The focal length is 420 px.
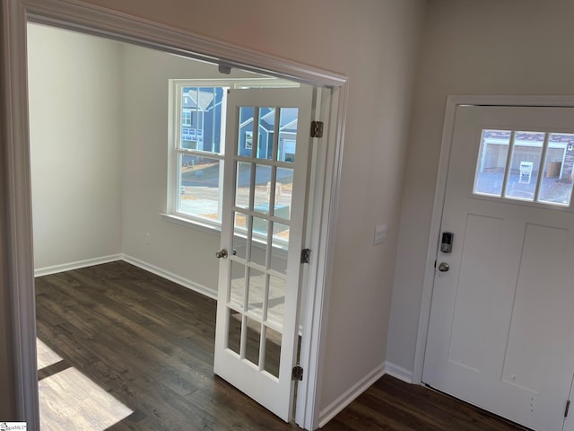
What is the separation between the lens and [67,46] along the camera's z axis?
4.43 metres

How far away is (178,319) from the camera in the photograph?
385 cm

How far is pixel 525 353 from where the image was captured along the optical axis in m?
2.65

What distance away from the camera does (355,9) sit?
220 centimetres

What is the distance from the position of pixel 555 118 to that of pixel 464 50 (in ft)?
2.26

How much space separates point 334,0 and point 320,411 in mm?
2306

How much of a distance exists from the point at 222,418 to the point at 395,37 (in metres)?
2.52

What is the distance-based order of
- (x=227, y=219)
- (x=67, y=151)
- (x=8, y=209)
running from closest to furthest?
1. (x=8, y=209)
2. (x=227, y=219)
3. (x=67, y=151)

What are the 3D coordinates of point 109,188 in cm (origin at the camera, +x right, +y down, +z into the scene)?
(-212, -33, 508)

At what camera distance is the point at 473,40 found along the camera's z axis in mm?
2625

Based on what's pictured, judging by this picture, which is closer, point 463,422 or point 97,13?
point 97,13

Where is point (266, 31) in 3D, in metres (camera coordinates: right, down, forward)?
(-0.08, -0.77, 1.78)

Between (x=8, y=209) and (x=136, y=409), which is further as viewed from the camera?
(x=136, y=409)

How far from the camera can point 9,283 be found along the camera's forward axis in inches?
46.4

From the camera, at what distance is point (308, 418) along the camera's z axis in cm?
252

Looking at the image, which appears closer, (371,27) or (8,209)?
(8,209)

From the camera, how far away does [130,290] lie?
439cm

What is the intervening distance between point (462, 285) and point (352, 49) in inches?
66.5

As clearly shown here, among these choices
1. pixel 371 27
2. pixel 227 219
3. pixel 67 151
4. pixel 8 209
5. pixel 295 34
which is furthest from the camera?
pixel 67 151

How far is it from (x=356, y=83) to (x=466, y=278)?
1491 millimetres

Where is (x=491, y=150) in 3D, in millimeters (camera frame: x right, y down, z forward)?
(1265, -403, 2635)

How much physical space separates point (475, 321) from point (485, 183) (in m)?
0.92

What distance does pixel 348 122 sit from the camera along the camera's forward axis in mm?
2312
